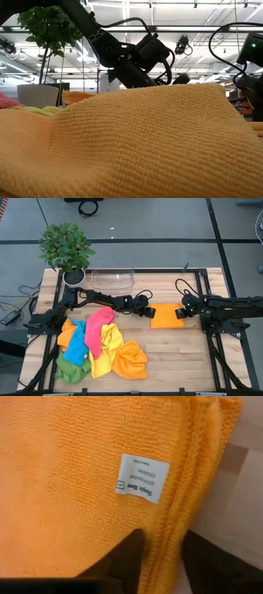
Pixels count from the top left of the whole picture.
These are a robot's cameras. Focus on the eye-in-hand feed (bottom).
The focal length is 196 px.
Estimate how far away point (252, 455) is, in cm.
9.4
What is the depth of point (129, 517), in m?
0.109
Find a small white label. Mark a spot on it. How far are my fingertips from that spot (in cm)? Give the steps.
Where the fingertips would meet: at (166, 535), depth ≈ 10.9 cm
Small white label: at (143, 478), depth ≈ 10.2 cm
Forward = object depth - fingertip depth = 10.2 - 10.9 = -0.7 cm
Right of the fingertips ≈ -1.3 cm
Down from the fingertips ≈ -3.1 cm
Total distance = sqrt(forward^2 + right^2 + down^2) = sqrt((-0.7)^2 + (-1.3)^2 + (-3.1)^2) = 3.4 cm
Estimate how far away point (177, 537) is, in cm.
10.0
